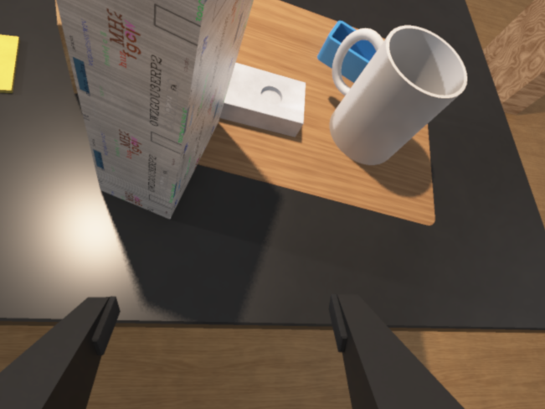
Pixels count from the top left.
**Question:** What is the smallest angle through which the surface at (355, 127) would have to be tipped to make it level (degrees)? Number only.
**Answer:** 90

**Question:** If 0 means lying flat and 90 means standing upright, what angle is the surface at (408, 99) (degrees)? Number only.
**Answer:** 90

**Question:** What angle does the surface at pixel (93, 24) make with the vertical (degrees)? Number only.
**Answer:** 0

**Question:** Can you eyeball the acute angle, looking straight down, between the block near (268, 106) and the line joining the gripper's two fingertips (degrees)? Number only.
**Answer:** 6

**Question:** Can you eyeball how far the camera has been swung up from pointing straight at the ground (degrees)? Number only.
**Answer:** 30

